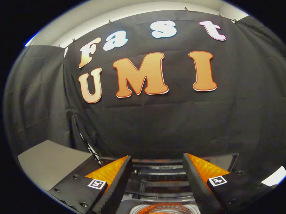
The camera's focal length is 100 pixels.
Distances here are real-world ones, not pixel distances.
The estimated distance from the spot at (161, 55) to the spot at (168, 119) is 50 cm.
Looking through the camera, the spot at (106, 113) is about 83 cm away.
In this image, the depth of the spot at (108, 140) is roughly 92 cm.
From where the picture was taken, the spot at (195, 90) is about 60 cm away.
